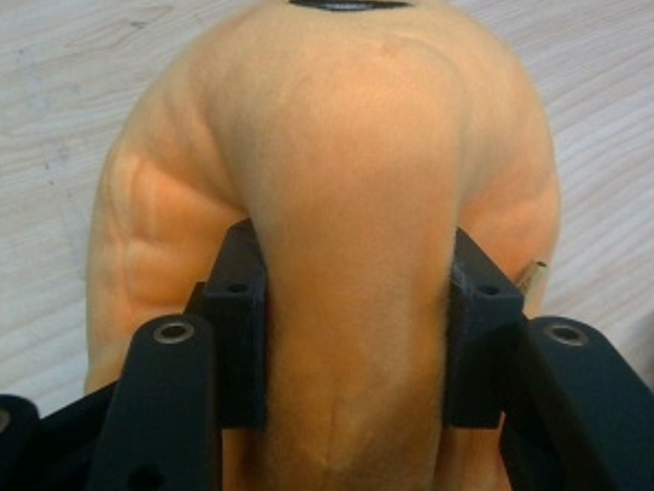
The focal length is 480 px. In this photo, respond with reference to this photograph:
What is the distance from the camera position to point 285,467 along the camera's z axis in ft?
0.29

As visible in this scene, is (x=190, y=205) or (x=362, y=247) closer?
(x=362, y=247)

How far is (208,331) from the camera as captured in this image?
0.236 feet

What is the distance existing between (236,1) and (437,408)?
254 mm

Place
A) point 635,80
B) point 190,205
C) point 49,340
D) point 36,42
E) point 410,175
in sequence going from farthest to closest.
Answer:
point 36,42 > point 635,80 > point 49,340 > point 190,205 > point 410,175

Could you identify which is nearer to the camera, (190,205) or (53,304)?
(190,205)

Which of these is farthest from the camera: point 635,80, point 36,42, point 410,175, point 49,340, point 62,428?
point 36,42

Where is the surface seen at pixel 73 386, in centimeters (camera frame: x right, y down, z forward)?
(-9.2, 5.1, 16.7)

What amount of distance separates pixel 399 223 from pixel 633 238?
5.95 inches

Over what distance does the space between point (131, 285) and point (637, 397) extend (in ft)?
0.37

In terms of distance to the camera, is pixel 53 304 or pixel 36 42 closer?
pixel 53 304

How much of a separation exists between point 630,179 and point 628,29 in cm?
9.4

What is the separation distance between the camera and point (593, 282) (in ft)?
0.60

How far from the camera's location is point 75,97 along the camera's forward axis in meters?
0.23

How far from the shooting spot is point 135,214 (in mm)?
120

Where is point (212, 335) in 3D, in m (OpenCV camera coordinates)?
(-0.017, 0.014, 0.071)

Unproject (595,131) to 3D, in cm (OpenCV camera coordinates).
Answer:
(11.7, -5.0, 21.6)

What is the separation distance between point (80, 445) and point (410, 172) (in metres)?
0.07

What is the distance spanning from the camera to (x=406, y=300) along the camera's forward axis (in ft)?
0.27

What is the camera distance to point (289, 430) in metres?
0.09

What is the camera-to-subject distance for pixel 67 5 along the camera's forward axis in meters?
0.27

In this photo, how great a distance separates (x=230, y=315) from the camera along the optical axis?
0.253 ft

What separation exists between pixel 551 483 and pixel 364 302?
0.04 m
